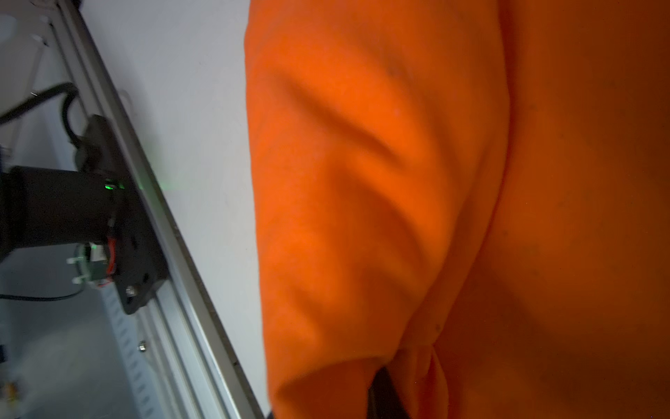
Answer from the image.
The range from the camera to the surface at (x=215, y=75) is 0.183 metres.
Relative to the camera, the surface at (x=245, y=366) is deeper than the surface at (x=431, y=108) by 0.108 metres.
The Euclidean distance from the surface at (x=544, y=96) to the surface at (x=431, y=108) measures 0.059 metres.
From where the picture was taken, the surface at (x=82, y=347) is about 0.278 metres away.
